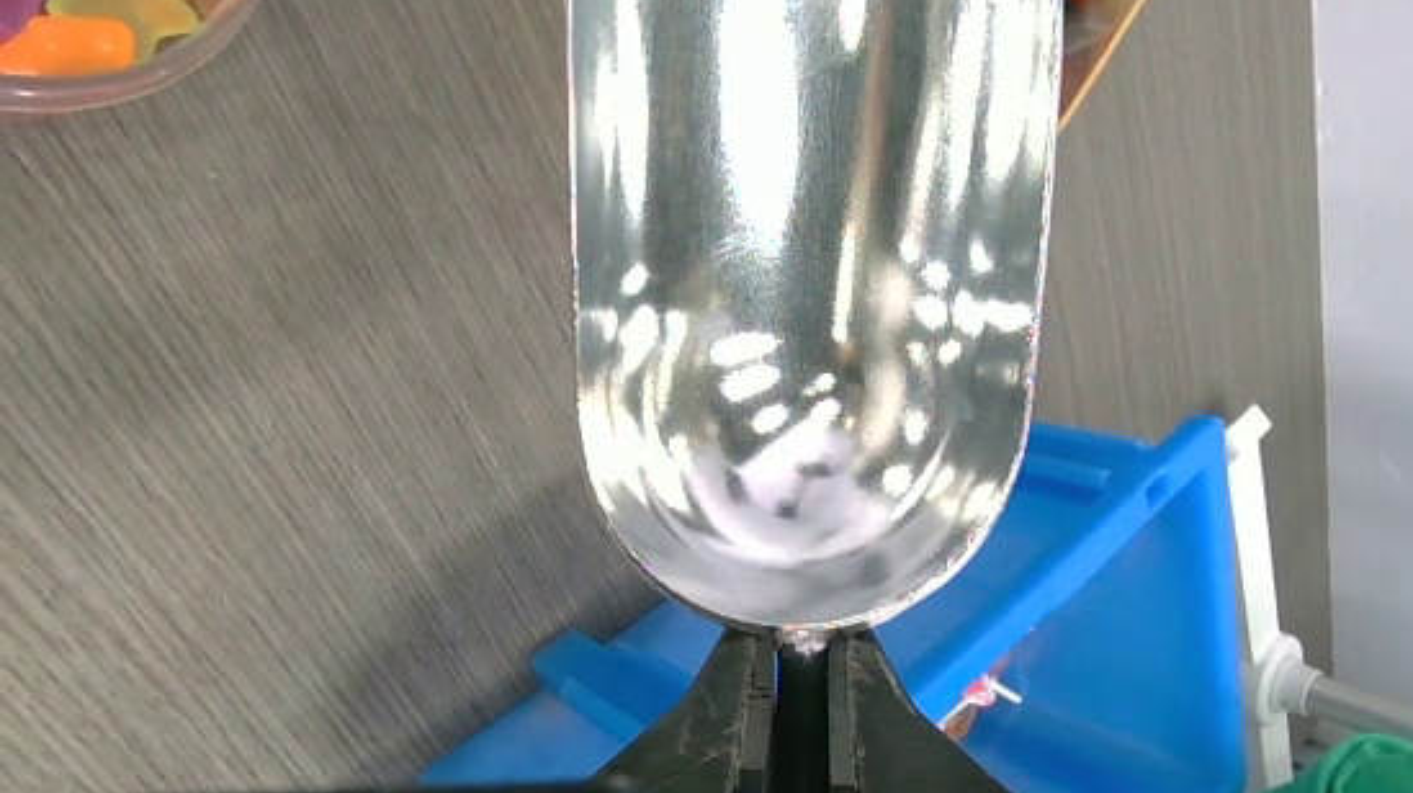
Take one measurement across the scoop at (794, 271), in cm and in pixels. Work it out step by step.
Actual span ~ 5.6 cm
Edge pixels: (577, 271), (1043, 271)
Span in the image = 1043 - 577 = 466 px
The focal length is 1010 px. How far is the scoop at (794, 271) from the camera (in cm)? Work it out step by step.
Depth = focal length * actual span / span in the image = 1010 * 5.6 / 466 = 12.1 cm
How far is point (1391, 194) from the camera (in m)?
0.516
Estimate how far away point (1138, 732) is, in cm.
37.2
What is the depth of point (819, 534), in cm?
12.3
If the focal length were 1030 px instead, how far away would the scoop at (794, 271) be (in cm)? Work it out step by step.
Depth = focal length * actual span / span in the image = 1030 * 5.6 / 466 = 12.4 cm
